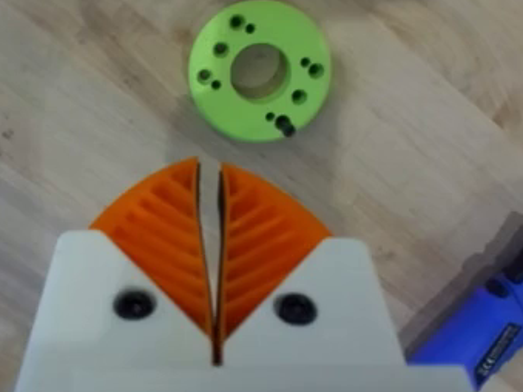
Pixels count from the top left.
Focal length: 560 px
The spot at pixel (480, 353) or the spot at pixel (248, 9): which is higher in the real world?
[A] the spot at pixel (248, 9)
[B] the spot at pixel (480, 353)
B
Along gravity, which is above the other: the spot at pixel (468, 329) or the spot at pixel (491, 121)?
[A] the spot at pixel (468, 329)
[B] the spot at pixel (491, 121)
A
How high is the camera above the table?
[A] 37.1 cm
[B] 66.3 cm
A
